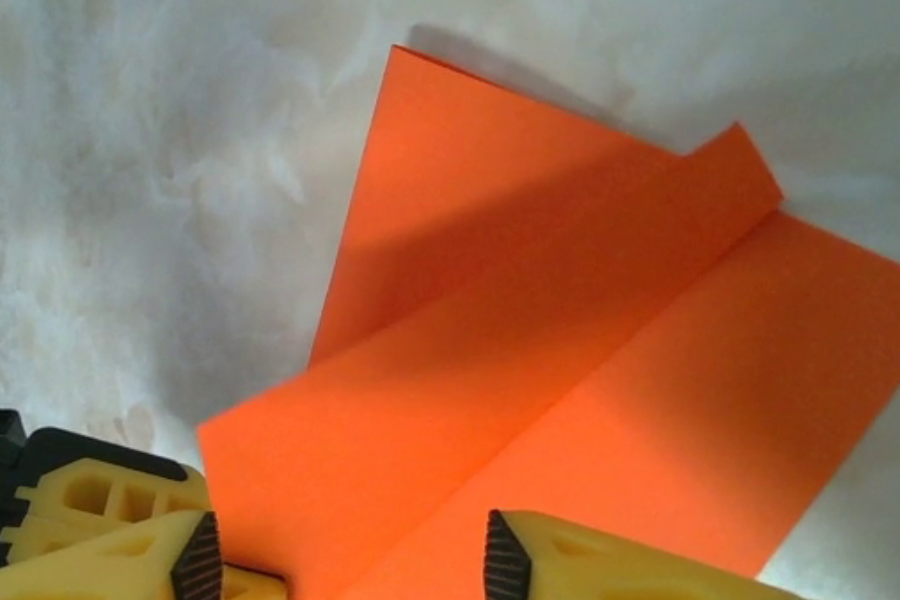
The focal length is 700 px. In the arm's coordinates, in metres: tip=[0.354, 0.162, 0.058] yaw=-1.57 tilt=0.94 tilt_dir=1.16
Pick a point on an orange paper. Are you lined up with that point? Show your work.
Orange paper: pixel (581, 364)
Going straight down, the gripper lands at: (556, 463)
Error right in the image ≈ 0.005 m
Error up in the image ≈ 0.019 m
Image right, in the arm's axes = (cos(yaw), sin(yaw)) = (cos(-1.57), sin(-1.57)) = (0.001, -1.000)
Image up, in the arm's axes = (-sin(yaw), cos(yaw)) = (1.000, 0.001)
Move = error right × image right + error up × image up = 0.005 × (0.001, -1.000) + 0.019 × (1.000, 0.001) = (0.019, -0.005) m
Goal = tip + move = (0.354, 0.162) + (0.019, -0.005) = (0.373, 0.157) m
Distance to move = √(0.019² + (-0.005)²) = 0.01965 m
Lined up (within 0.02 m)? 0.01965 < 0.02, so yes
